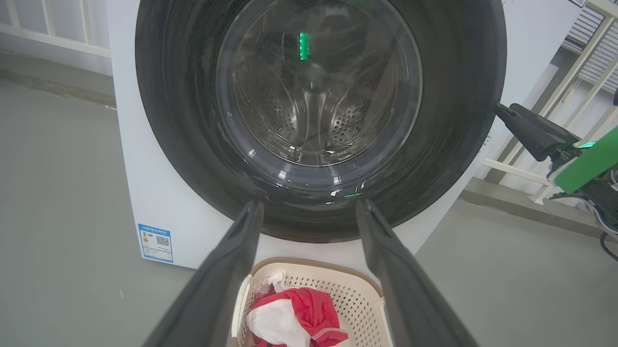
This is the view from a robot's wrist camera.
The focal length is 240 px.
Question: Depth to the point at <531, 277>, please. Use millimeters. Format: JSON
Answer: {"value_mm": 1032}

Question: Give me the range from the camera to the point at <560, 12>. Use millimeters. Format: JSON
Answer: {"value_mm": 264}

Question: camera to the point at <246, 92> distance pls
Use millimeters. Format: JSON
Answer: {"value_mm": 378}

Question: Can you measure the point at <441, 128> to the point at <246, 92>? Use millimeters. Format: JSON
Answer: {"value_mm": 315}

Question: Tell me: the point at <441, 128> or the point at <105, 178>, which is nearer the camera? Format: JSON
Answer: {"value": "point at <441, 128>"}

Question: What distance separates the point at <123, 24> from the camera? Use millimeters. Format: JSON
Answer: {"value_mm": 309}

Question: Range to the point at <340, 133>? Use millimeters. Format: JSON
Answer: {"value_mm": 435}

